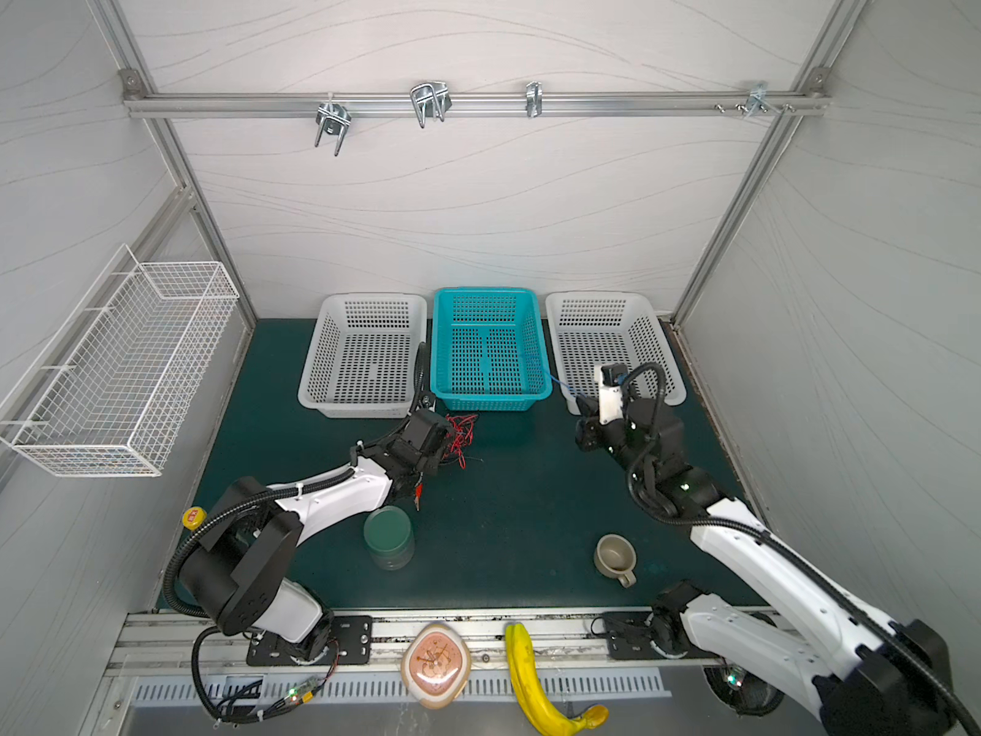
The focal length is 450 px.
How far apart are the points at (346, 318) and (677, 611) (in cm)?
94.3
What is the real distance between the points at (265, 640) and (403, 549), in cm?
27.3
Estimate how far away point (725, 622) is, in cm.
59.4
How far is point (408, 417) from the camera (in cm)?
71.2
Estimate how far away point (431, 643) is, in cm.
72.8
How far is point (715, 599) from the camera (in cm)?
64.2
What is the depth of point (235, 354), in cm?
119.5
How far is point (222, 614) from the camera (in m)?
0.427
